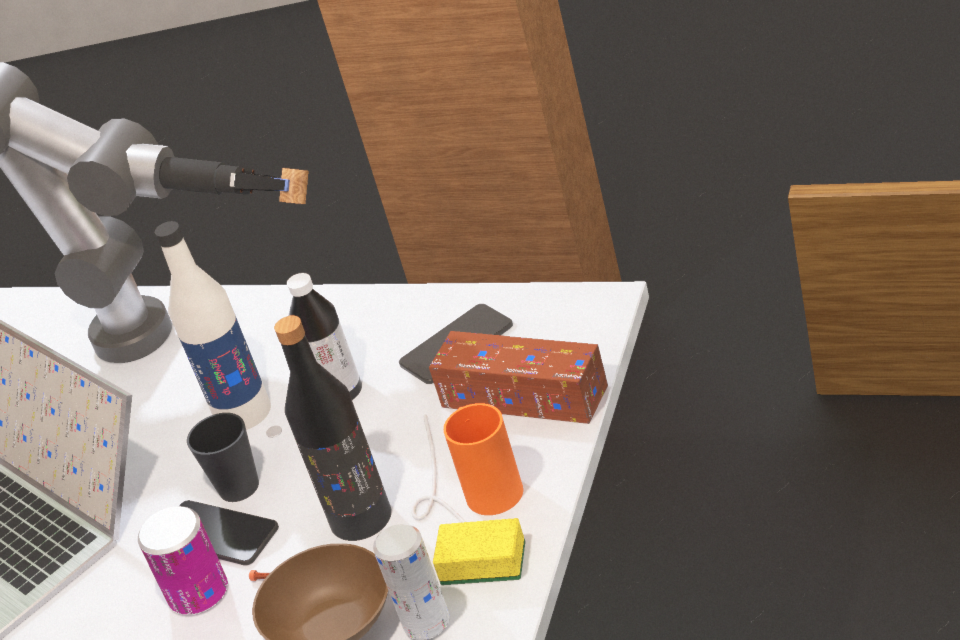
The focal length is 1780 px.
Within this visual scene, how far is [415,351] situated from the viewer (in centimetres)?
231.9

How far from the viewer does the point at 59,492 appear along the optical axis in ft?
7.329

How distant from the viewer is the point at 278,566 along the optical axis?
6.586 feet

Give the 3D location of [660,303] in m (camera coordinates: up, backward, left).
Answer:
(0.035, -3.734, -0.380)

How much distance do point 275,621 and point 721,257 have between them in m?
2.030

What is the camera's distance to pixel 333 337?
2.224 meters

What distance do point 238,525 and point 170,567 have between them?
0.514ft

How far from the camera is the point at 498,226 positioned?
136.91 inches

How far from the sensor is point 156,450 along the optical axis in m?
2.295

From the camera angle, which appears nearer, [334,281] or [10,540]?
[10,540]

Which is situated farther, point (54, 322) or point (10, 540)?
point (54, 322)

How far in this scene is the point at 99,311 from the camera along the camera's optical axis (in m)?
2.437

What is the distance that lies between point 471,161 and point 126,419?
4.590ft

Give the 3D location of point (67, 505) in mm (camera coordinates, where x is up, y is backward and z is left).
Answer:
(-232, -2225, 517)

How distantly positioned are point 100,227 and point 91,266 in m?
0.059

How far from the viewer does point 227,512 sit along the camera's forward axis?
2158mm

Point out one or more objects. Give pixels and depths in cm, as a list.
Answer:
- bottle (323, 332): 221.0 cm

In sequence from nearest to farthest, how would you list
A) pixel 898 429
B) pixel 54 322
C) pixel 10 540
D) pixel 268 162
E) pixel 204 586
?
pixel 204 586, pixel 10 540, pixel 54 322, pixel 898 429, pixel 268 162
